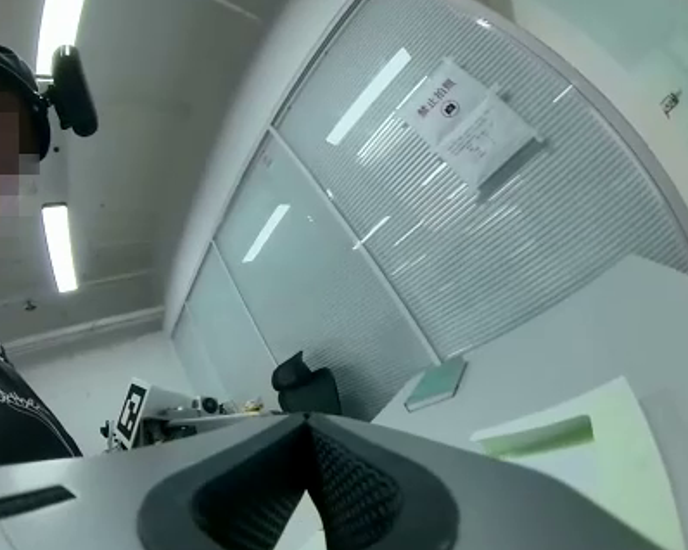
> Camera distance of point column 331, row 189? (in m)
1.358 meters
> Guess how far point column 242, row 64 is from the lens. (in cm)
163.4 centimeters
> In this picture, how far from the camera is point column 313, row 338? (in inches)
62.4 inches
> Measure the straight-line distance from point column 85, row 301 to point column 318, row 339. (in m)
3.670 meters
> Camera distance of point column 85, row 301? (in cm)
268.4 centimeters
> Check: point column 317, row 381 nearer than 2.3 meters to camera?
yes
